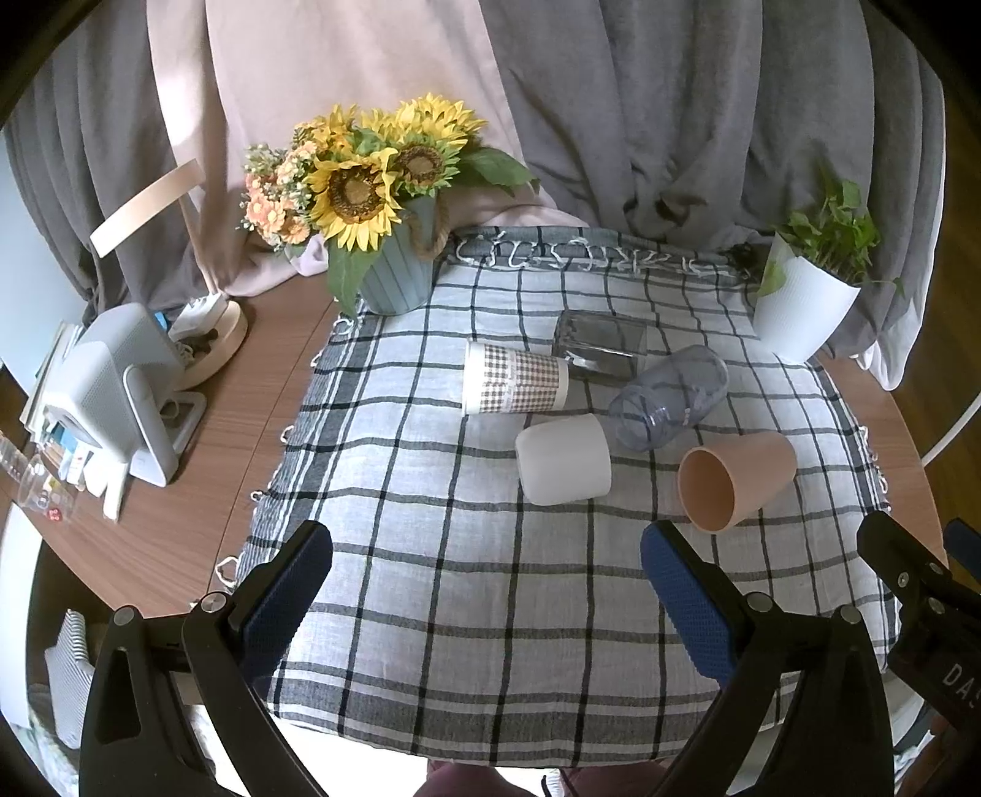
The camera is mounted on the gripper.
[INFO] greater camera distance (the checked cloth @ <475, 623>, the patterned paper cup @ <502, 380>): the patterned paper cup
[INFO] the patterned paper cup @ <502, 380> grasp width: 56 mm
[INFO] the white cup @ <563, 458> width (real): 70 mm
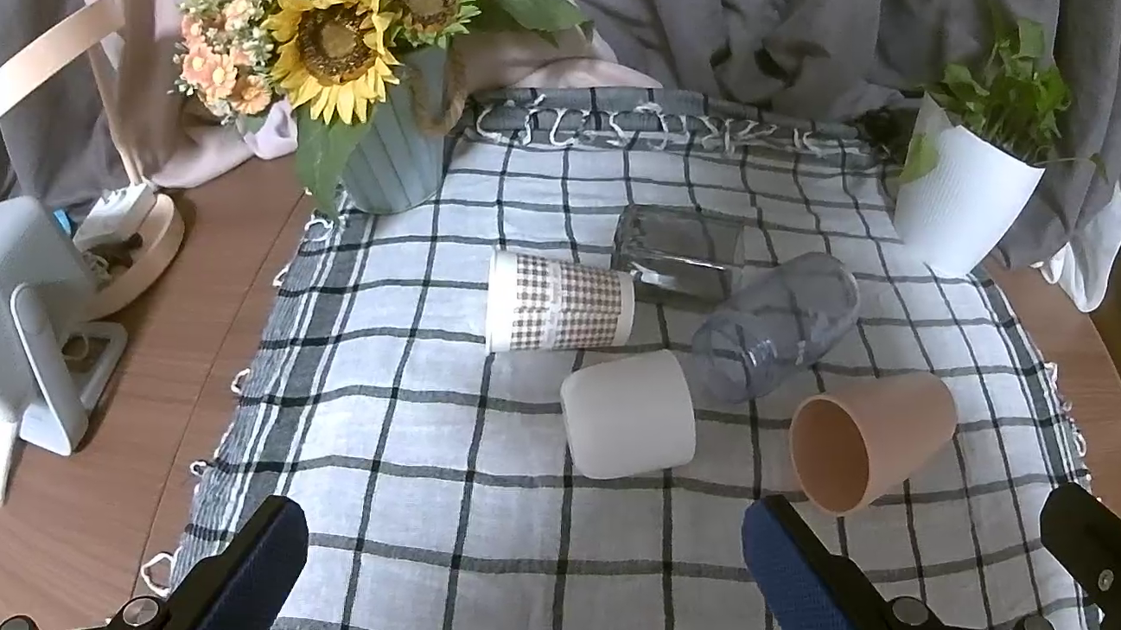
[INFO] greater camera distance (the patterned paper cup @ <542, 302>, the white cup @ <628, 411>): the patterned paper cup
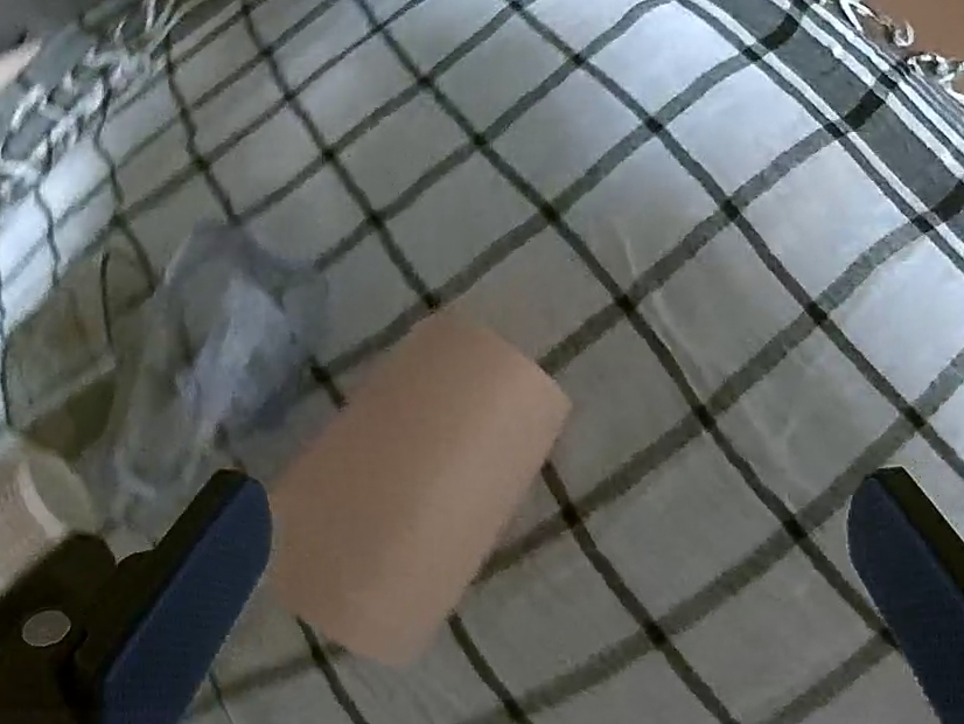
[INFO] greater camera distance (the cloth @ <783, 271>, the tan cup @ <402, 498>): the cloth
